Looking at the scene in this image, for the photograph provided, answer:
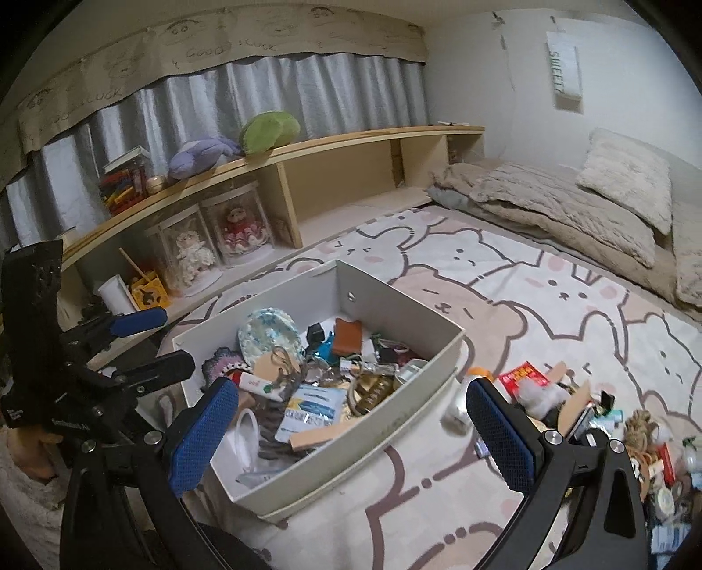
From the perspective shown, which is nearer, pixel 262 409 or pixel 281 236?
pixel 262 409

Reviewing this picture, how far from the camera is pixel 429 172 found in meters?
0.946

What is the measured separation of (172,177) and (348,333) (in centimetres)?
49.4

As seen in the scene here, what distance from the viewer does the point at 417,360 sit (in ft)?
1.173

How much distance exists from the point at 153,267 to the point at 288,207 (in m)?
0.427

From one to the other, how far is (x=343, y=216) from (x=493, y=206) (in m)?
0.510

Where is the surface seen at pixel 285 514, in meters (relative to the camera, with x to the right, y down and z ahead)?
(-0.073, 0.229, 0.218)

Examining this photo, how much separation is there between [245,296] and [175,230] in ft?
0.894

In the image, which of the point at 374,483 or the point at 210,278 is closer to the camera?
the point at 374,483

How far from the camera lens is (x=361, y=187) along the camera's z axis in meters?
1.054

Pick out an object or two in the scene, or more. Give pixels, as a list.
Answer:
- beige curtain valance (209,57)
- red packet (524,379)

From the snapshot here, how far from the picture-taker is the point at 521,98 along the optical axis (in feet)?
2.494

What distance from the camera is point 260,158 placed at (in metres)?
0.544

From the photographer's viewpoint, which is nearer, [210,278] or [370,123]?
[210,278]

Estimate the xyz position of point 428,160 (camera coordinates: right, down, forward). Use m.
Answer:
(0.311, -0.589, 0.997)

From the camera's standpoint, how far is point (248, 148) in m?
0.505

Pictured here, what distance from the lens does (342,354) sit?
0.397 meters

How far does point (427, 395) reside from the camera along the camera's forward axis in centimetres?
30.2
